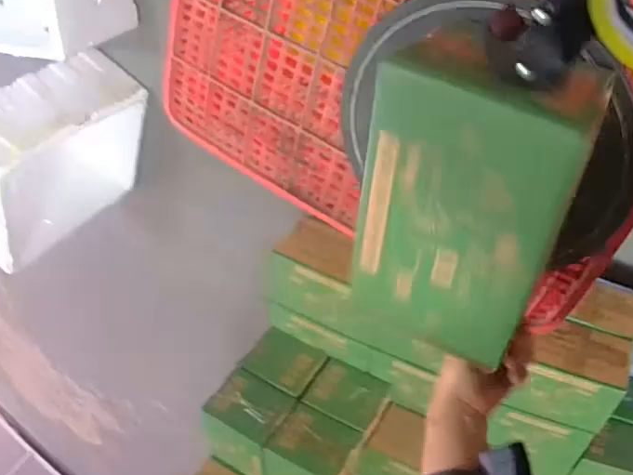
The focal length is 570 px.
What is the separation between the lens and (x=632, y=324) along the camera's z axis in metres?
0.96

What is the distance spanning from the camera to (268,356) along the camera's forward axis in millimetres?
1191

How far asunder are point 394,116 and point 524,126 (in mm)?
89

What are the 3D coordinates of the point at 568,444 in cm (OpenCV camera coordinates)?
(45.7, 41.9, 97.8)

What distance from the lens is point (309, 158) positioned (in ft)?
2.15

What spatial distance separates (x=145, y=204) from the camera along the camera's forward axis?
2038 mm

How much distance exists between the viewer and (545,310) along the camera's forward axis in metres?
0.59

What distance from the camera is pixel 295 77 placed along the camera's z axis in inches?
23.57

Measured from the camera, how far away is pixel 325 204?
68.2cm

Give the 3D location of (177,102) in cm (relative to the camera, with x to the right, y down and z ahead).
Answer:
(-18.7, -16.9, 72.5)

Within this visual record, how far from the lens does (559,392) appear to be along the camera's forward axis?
0.92 meters

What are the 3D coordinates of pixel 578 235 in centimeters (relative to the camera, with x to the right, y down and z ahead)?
(24.3, 0.2, 49.6)

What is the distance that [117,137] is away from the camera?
1671mm
